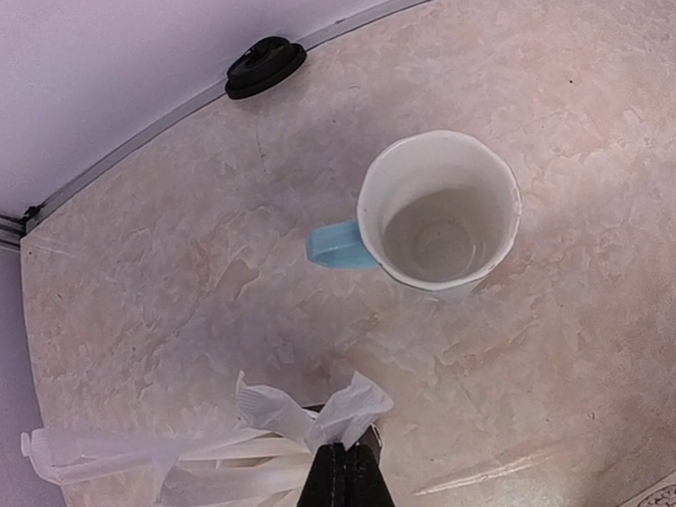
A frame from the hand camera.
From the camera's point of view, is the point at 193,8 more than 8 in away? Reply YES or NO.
YES
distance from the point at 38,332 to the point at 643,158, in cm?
approx. 67.3 cm
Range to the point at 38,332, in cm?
approx. 40.4 cm
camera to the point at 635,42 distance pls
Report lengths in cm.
approx. 28.6 cm
